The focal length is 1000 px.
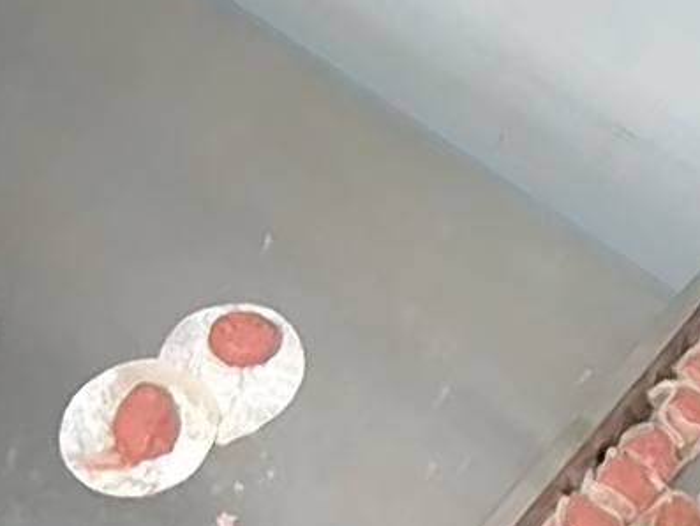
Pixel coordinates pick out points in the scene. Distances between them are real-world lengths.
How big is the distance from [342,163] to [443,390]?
172mm

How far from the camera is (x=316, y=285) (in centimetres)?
62.3

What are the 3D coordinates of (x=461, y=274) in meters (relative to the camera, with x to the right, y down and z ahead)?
(0.069, 0.007, 0.618)

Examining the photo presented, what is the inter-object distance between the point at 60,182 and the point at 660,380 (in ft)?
1.296

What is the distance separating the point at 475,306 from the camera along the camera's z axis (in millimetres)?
605

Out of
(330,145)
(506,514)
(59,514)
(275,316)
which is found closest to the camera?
(506,514)

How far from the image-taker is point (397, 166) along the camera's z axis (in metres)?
0.659

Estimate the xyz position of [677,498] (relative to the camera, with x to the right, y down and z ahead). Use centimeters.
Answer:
(16.5, 11.8, 50.3)

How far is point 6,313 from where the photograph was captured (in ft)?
2.024

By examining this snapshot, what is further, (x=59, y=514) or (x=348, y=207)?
(x=348, y=207)

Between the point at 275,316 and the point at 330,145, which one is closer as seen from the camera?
the point at 275,316

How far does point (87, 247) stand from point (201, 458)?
0.165m

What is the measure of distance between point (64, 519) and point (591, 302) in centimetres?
32.1

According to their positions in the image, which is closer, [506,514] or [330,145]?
[506,514]

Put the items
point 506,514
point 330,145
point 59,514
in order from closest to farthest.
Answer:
point 506,514 → point 59,514 → point 330,145

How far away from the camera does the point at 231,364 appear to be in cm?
58.1

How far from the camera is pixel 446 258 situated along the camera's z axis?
62.5 centimetres

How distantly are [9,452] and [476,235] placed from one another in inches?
11.92

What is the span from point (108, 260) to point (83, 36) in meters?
0.250

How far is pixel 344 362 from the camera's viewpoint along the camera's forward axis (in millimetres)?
589

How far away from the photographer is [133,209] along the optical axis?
647 mm

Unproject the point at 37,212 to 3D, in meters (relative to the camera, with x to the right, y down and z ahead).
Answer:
(-0.202, -0.033, 0.649)

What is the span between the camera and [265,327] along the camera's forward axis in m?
0.588
